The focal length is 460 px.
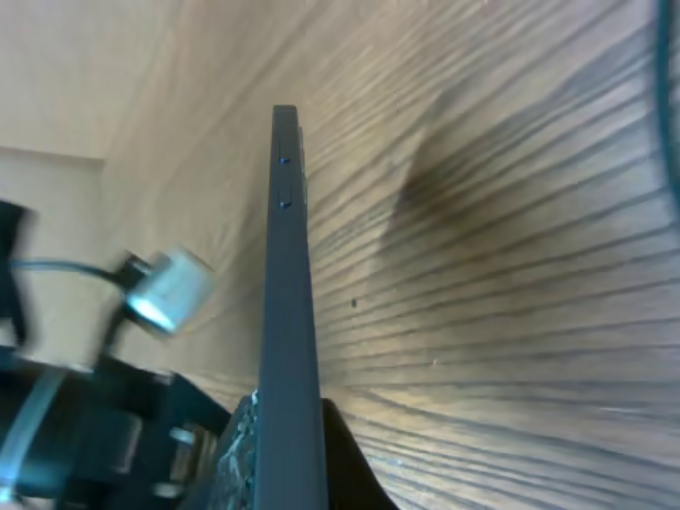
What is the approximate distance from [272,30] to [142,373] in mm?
226

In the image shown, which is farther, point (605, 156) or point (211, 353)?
point (211, 353)

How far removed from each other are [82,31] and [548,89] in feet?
1.71

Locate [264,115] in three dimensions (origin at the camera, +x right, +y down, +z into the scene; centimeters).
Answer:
(-5.2, -9.5, 30.8)

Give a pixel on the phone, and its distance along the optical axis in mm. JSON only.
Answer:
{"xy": [293, 284], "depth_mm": 89}

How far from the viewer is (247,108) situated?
32.8 cm

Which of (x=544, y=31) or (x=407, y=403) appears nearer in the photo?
(x=544, y=31)

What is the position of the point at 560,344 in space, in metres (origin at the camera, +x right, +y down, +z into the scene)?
(0.069, 0.028, 0.151)

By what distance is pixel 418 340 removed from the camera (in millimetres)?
199

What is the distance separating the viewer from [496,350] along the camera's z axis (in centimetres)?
16.9

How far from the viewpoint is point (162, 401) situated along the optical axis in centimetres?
20.5

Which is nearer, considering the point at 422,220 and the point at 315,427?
the point at 315,427

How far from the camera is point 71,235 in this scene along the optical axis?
2.741 ft

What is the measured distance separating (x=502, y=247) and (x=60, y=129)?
2.494 ft

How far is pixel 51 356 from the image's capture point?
2.559 ft

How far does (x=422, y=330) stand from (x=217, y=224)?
0.755ft

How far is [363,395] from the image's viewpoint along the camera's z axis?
0.23m

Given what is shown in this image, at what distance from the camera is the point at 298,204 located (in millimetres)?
109
